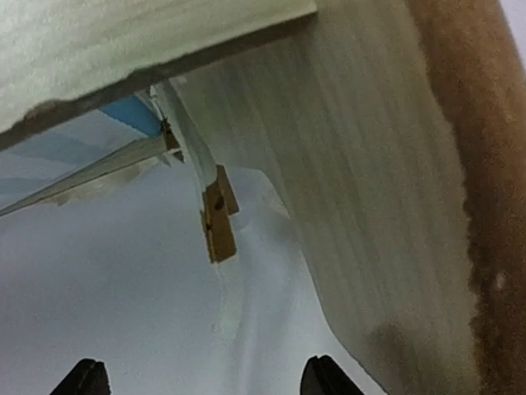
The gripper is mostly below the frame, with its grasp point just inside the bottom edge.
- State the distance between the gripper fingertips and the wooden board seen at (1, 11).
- 9.1 cm
